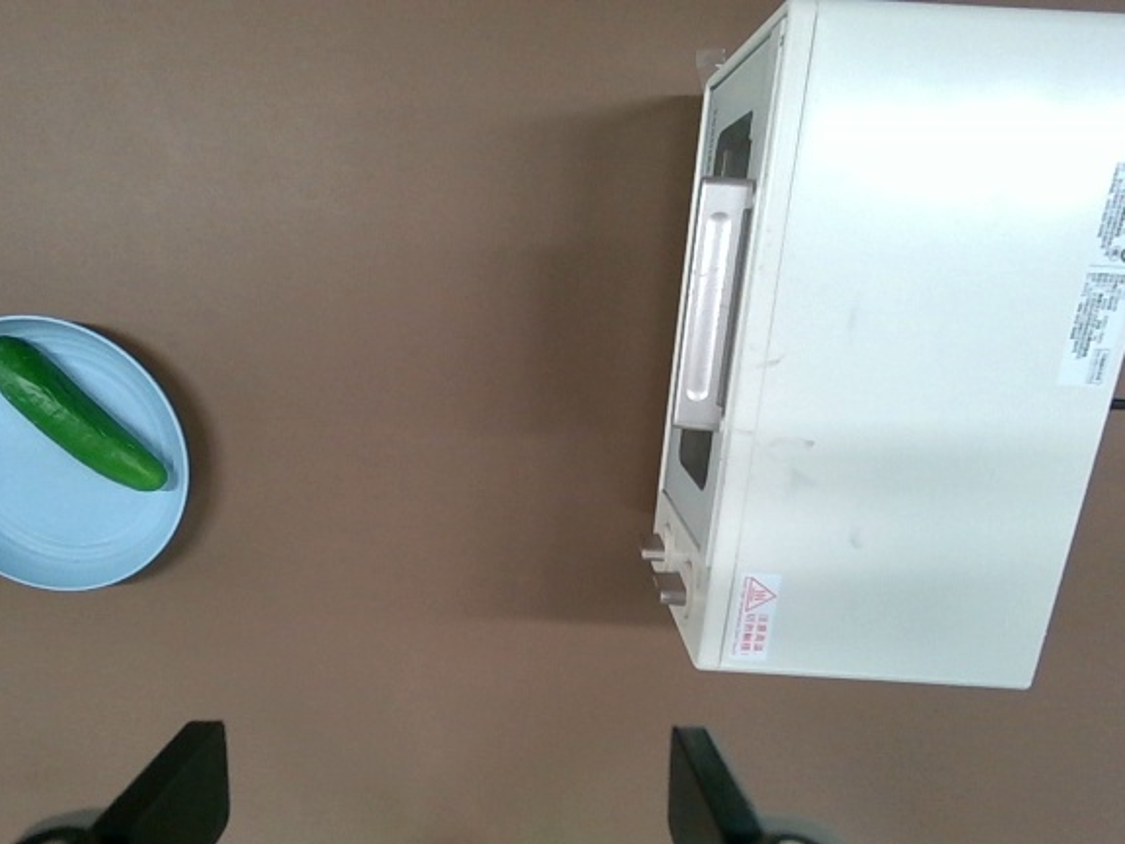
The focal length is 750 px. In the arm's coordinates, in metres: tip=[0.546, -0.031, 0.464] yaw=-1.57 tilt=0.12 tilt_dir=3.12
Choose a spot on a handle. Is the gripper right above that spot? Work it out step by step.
Handle: at (724, 203)
Going straight down, the gripper lands at: (501, 394)
Gap right in the image ≈ 0.123 m
Gap up in the image ≈ 0.127 m
Image right, in the arm's axes = (cos(yaw), sin(yaw)) = (cos(-1.57), sin(-1.57)) = (0.001, -1.000)
Image up, in the arm's axes = (-sin(yaw), cos(yaw)) = (1.000, 0.001)
Move = gap right × image right + gap up × image up = 0.123 × (0.001, -1.000) + 0.127 × (1.000, 0.001) = (0.127, -0.123) m
Goal = tip + move = (0.546, -0.031) + (0.127, -0.123) = (0.673, -0.154) m
Length of the move = √(0.127² + (-0.123)²) = 0.177 m
Lined up (within 0.02 m)? 0.177 ≥ 0.02, so no
